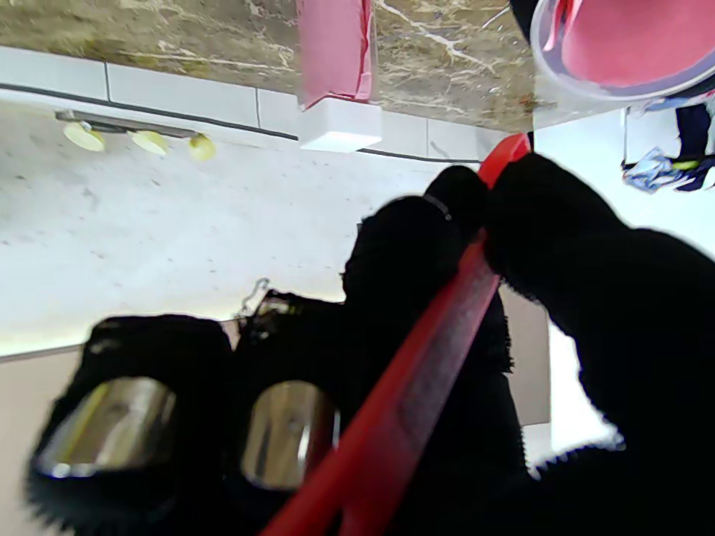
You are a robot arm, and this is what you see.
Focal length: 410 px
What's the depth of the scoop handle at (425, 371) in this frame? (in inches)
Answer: It's 2.8 inches away.
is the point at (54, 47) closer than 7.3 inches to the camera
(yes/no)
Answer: No.
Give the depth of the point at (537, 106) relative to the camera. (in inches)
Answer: It's roughly 28.7 inches from the lens.
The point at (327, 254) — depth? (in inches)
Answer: Depth: 30.2 inches.
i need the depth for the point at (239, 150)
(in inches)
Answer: 27.4 inches or so.
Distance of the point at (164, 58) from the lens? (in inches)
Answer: Estimated at 19.2 inches.
